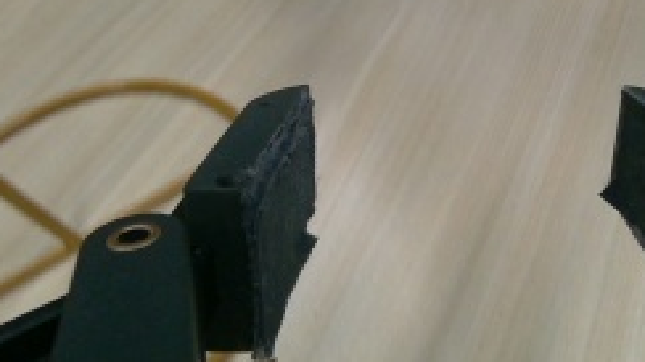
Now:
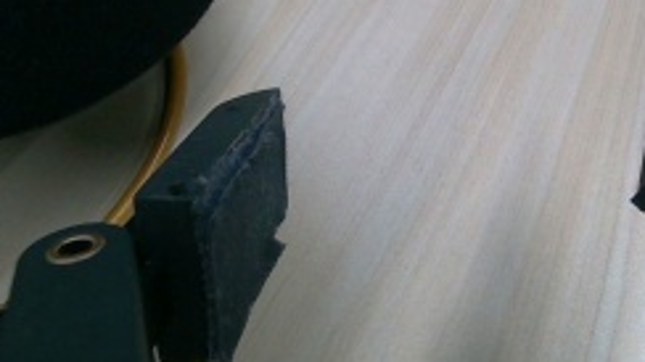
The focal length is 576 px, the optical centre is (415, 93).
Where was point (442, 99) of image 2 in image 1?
[497, 224]
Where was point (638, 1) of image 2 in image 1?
out of view
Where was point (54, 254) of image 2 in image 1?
on the gripper
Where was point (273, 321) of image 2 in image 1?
out of view
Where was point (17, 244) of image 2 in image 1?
out of view
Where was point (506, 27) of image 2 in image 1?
[551, 148]
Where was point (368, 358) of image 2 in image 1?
out of view
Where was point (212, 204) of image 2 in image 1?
on the gripper
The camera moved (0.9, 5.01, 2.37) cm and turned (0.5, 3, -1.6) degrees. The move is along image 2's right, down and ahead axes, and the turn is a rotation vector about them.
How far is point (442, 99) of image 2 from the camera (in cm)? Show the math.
Same point in image 1: (497, 224)
Lens distortion: small
Corrected for the turn = (497, 224) rotated by (-0.5, -3, 1.6) degrees = (463, 230)
Disparity in y = 230 − 99 = 131 px
Pixels from centre = 230 − 93 = 137 px
Depth = (focal length × move down − pixels from centre × move ahead) / disparity = (576 × 5.01 − 137 × 2.37) / 131 = (2885.76 − 324.69) / 131 = 2561.07 / 131 = 19.6 cm
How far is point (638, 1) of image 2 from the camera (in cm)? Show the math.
Same point in image 1: out of view, so can't triangulate
Depth ≈ 21.8 cm
